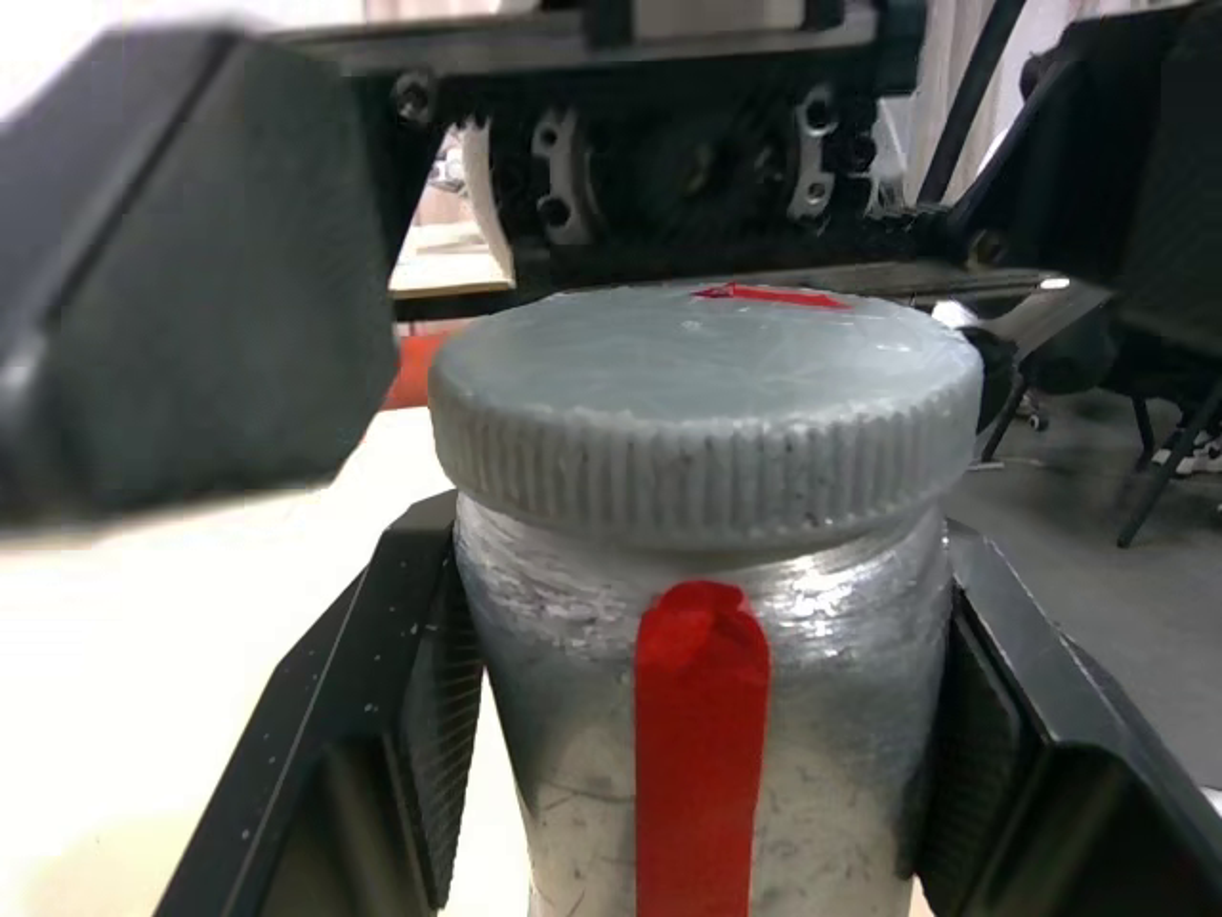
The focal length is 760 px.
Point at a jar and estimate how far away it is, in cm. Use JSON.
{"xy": [699, 767], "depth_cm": 6.1}
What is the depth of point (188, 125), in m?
0.056
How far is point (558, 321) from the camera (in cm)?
7.8
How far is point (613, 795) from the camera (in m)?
0.065
